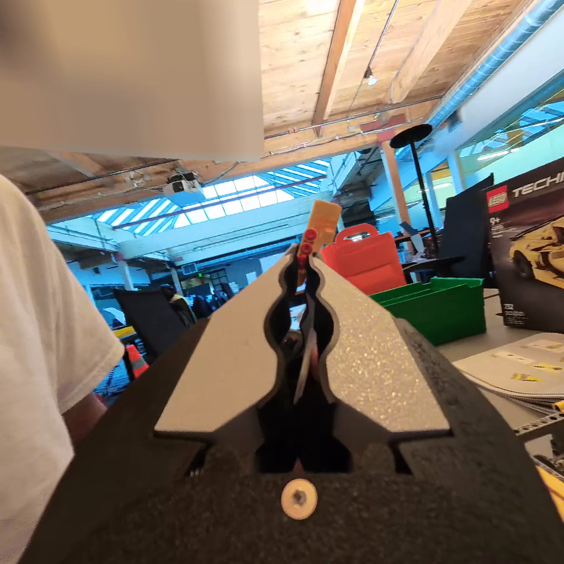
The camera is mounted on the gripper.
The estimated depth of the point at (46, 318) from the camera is 26.6cm.
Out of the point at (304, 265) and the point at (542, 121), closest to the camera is the point at (304, 265).
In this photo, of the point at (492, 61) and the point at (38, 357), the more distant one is the point at (492, 61).
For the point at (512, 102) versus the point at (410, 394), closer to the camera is the point at (410, 394).
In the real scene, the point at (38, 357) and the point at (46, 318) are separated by 4.0cm, point to point.
